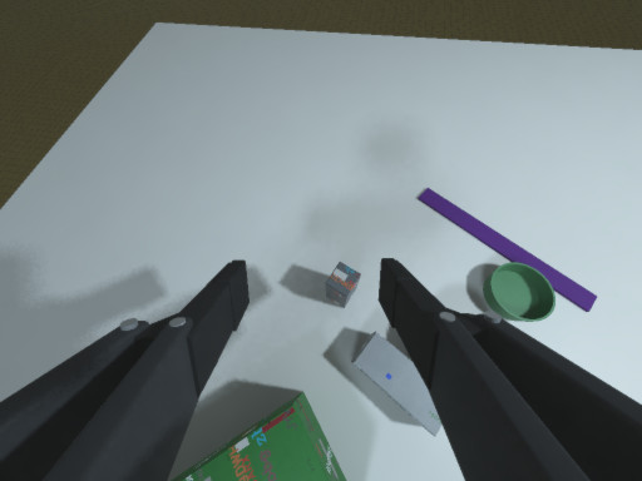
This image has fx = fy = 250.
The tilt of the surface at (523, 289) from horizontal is 0 deg.
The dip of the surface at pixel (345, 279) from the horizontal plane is 0 deg.
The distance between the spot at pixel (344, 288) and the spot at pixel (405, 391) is 87 mm.
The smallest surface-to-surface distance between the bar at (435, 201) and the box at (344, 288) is 128 mm.
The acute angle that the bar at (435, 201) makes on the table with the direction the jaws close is 45 deg.
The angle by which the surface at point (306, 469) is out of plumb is 90 deg.
